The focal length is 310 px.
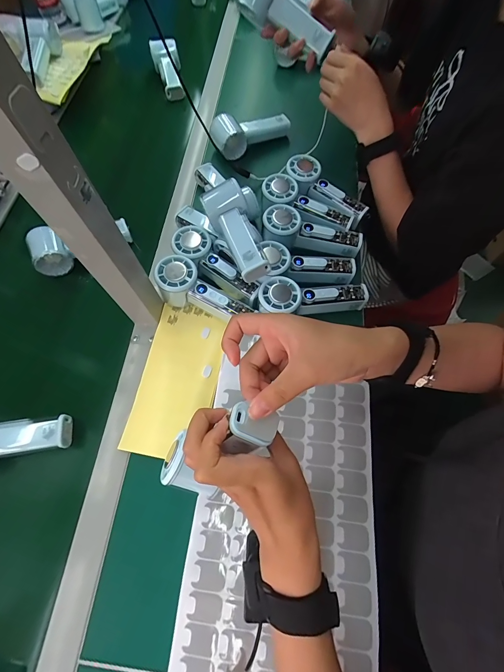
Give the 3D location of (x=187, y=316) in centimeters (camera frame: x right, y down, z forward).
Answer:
(-9.6, -3.0, 46.0)

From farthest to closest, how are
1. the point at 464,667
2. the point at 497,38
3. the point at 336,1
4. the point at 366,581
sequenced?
the point at 336,1 → the point at 497,38 → the point at 366,581 → the point at 464,667

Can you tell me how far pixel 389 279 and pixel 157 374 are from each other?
20.57 inches

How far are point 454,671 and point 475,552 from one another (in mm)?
78

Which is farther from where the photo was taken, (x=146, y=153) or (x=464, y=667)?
(x=146, y=153)

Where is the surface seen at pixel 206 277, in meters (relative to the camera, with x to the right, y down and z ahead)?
(-0.071, -0.091, 0.475)

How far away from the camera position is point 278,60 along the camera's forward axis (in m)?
0.70

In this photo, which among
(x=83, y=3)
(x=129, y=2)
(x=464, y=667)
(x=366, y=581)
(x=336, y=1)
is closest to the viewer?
(x=464, y=667)

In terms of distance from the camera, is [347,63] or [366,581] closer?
[366,581]

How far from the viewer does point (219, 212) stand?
422 millimetres

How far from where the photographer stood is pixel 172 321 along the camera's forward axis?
455 millimetres

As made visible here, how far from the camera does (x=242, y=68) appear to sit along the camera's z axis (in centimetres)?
87.2

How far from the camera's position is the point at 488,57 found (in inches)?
15.46

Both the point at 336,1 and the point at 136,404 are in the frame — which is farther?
the point at 336,1

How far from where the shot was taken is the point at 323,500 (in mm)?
349

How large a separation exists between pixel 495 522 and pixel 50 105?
92.1 cm

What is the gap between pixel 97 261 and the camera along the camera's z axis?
32.4cm

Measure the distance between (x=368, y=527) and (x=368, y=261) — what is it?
20.28 inches

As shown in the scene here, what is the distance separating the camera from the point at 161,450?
37.6 centimetres

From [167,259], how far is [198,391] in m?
0.19

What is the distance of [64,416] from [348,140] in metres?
0.59

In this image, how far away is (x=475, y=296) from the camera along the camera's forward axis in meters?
1.30

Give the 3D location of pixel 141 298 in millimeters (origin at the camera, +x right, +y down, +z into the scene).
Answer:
(-145, -50, 402)
